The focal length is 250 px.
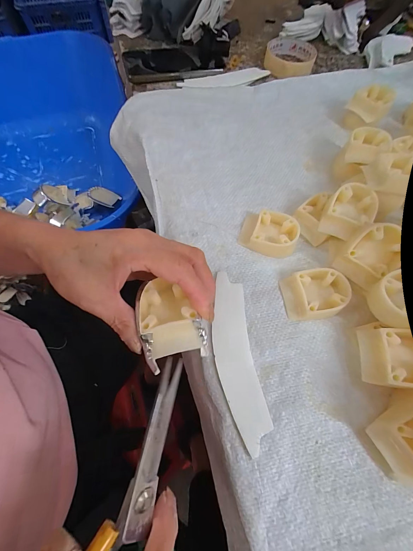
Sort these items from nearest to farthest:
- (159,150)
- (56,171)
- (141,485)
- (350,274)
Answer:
1. (141,485)
2. (350,274)
3. (159,150)
4. (56,171)

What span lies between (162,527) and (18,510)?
0.113 m

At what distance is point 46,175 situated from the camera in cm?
64.9

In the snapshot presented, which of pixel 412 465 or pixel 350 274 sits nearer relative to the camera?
pixel 412 465

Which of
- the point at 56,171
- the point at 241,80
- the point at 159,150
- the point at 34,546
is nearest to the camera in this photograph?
the point at 34,546

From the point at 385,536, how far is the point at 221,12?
73.1 cm

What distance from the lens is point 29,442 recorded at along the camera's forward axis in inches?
7.58

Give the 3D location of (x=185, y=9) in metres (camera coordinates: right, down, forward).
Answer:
(-0.038, -0.474, 0.446)

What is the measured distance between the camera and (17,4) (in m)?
1.217

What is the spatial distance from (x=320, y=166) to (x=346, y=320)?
0.689ft

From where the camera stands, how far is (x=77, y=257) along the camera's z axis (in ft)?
0.560

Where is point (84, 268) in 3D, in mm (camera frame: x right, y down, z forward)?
(-83, -5, 170)

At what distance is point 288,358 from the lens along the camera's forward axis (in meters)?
0.232

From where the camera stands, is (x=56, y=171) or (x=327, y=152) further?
(x=56, y=171)

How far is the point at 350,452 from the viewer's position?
0.673 ft

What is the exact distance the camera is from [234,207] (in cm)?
30.7

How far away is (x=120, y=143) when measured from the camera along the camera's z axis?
36.3cm

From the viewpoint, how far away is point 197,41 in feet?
1.465

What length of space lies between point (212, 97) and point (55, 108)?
1.878 feet

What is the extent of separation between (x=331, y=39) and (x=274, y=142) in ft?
1.157

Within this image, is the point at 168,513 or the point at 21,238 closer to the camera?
the point at 168,513

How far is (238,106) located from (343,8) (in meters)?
0.321

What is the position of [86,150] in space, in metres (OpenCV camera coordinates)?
(-0.326, -0.339, 0.682)
